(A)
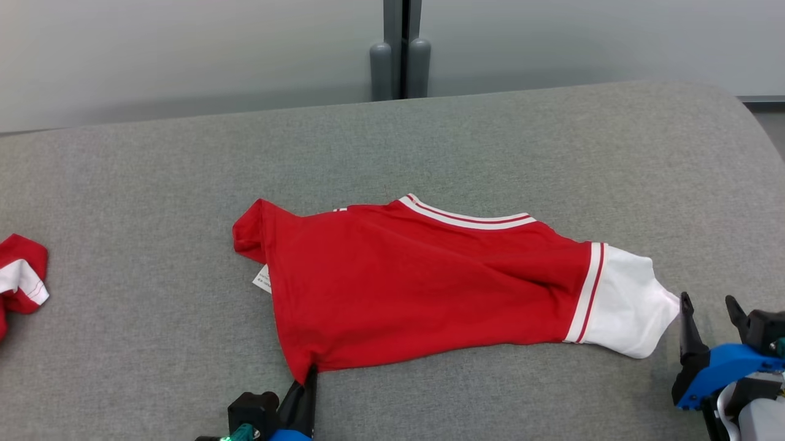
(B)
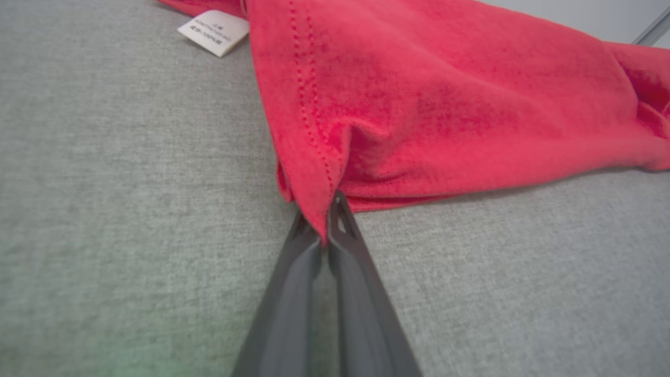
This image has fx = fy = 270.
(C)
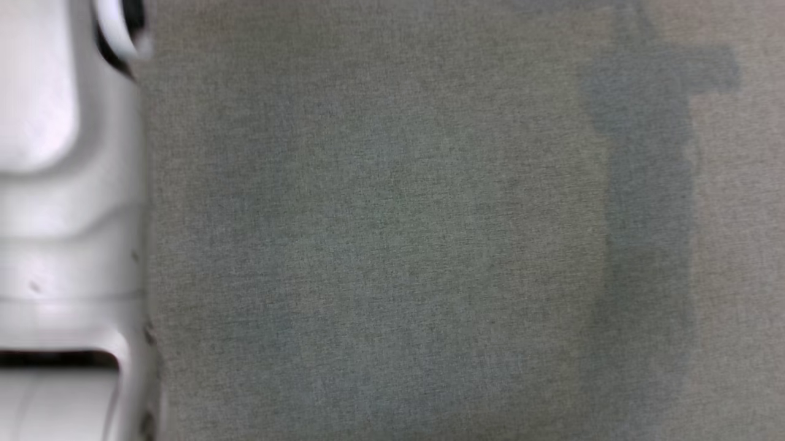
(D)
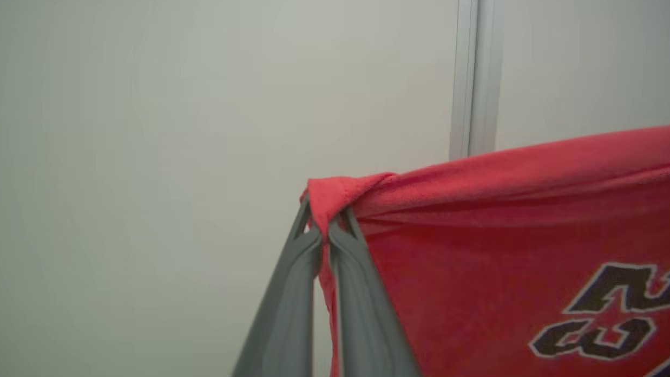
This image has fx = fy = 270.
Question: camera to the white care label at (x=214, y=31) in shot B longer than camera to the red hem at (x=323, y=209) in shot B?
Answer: yes

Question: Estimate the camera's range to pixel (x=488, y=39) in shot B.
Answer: 15.1 centimetres

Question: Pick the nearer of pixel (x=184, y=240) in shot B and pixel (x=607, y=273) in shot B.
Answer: pixel (x=184, y=240) in shot B

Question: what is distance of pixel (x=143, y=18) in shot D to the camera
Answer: 35.9 centimetres

